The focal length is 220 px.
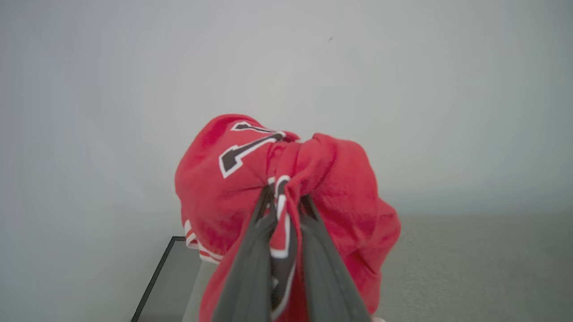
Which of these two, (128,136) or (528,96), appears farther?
(128,136)

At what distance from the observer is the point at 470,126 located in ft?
1.469

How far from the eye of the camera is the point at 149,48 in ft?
1.288

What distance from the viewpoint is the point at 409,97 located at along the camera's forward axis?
419mm

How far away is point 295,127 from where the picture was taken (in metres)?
0.474

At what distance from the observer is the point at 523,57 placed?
0.359 m

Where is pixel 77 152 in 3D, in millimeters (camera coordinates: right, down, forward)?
(-498, -2, 510)

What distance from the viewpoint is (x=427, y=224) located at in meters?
0.441

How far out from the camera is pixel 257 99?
439 millimetres

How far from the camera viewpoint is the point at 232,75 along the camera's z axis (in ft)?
1.357

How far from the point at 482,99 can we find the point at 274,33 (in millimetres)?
414

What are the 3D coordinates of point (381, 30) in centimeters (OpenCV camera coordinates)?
(15.7, -20.1, 35.4)

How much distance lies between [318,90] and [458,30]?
0.807 ft

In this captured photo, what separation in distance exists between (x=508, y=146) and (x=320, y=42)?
1.601 ft

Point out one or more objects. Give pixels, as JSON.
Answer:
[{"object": "red shirt", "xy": [340, 179]}]

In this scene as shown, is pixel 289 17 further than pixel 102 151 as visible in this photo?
No

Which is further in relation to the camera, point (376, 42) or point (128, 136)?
point (128, 136)
